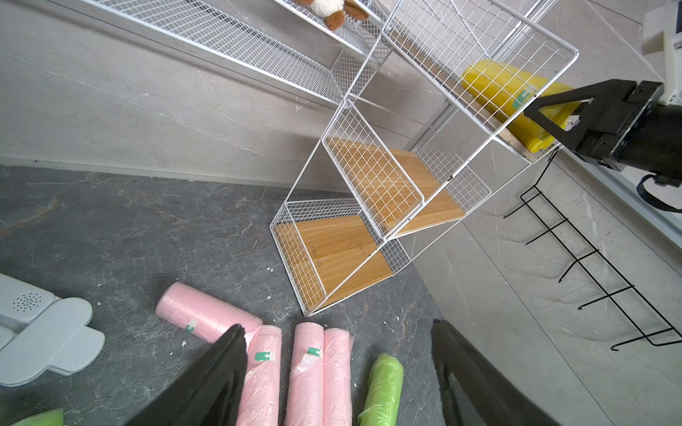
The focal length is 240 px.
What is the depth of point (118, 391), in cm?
26.8
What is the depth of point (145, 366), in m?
0.292
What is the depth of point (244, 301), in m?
0.401
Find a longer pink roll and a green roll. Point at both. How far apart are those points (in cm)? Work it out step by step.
Longer pink roll: at (337, 405), depth ≈ 34.4 cm
Green roll: at (391, 380), depth ≈ 40.7 cm
Gap across the image ≈ 9.2 cm
Depth gap = 40.7 − 34.4 = 6.3 cm
Straight-line distance = √(gap across the image² + depth gap²) = √(9.2² + 6.3²) = 11.2 cm
